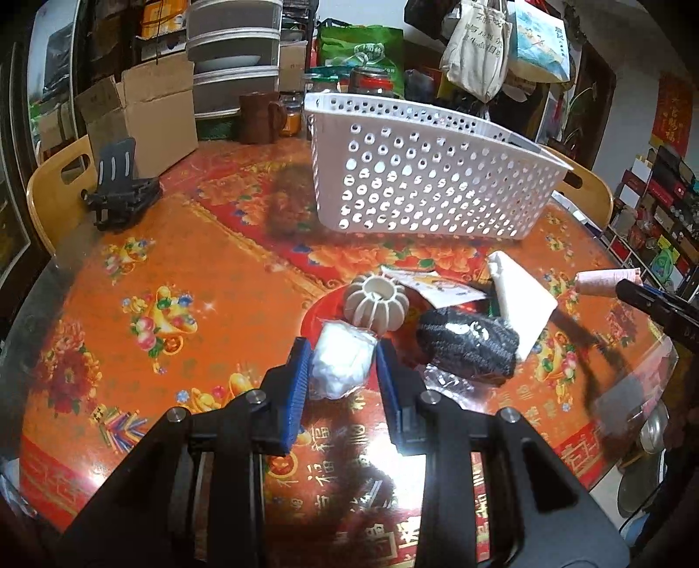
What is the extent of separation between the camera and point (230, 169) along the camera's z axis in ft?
1.26

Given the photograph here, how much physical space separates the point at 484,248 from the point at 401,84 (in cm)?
108.2

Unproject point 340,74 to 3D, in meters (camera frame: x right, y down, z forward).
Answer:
(-0.008, -0.832, 0.886)

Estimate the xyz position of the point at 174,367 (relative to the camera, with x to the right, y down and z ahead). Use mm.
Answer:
(-113, 62, 148)

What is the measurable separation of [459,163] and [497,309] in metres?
0.13

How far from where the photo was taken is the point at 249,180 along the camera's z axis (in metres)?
0.35

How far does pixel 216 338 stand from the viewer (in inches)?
6.69

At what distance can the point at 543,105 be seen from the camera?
1365 mm

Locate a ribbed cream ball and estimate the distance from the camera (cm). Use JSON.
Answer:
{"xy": [375, 301], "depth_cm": 16.1}

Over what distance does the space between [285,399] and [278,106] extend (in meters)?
0.53

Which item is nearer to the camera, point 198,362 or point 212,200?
point 198,362

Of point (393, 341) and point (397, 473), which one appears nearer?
point (397, 473)

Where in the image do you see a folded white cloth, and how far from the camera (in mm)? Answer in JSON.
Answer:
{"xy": [519, 297], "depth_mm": 172}

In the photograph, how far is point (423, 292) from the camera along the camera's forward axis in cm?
16.6

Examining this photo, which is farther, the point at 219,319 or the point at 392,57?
the point at 392,57

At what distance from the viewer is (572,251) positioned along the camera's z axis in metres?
0.31

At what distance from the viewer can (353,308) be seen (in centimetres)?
16.8

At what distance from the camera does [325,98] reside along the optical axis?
12.35 inches

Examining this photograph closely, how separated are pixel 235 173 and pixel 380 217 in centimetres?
25.8
